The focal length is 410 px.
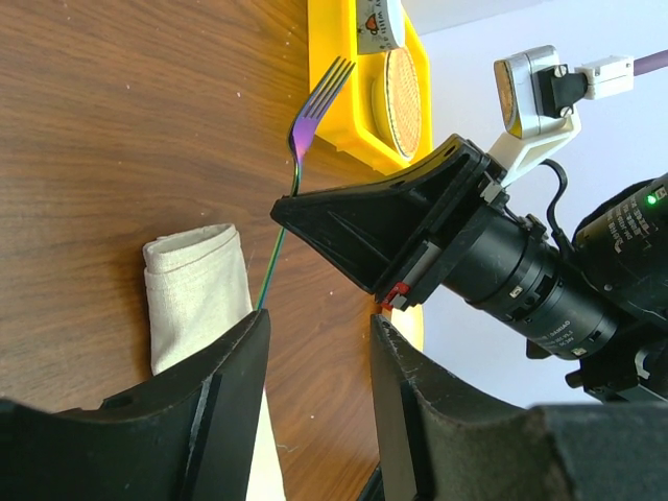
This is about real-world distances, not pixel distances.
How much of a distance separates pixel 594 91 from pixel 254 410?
197 mm

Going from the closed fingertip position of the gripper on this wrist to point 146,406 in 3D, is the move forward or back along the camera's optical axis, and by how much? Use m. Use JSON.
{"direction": "back", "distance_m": 0.082}

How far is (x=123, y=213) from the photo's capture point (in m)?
0.242

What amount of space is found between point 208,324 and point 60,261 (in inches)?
3.79

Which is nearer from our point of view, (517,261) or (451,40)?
(517,261)

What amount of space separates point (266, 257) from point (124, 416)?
0.317 metres

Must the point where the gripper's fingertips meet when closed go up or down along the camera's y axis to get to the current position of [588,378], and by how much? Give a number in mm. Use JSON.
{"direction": "down", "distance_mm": 52}

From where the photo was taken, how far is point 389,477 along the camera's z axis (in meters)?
0.086

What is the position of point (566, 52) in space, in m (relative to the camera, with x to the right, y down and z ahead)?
(0.404, -0.360, 0.720)

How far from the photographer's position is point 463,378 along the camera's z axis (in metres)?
0.858

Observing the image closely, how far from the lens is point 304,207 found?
0.800ft

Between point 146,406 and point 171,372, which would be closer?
point 146,406

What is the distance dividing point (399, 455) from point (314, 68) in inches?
17.57

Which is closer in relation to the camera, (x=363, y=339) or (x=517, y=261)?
(x=517, y=261)

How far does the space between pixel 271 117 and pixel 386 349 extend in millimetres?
330

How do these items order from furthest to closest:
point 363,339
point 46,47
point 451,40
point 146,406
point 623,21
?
point 451,40
point 623,21
point 363,339
point 46,47
point 146,406

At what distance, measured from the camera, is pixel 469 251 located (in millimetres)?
221

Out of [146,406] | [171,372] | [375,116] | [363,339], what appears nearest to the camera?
[146,406]

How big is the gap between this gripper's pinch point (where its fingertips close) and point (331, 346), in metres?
0.347

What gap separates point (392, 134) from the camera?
0.608 metres

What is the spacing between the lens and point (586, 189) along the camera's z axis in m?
0.727

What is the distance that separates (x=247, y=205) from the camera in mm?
349

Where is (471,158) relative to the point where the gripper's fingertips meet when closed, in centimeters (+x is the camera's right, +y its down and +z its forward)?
(7.4, -7.3, 5.7)

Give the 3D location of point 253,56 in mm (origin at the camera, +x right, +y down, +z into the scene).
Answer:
(-79, -177, 364)

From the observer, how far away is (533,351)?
27.1 centimetres

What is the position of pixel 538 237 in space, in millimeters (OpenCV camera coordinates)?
(113, -9, 232)

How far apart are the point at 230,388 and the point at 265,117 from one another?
0.330m
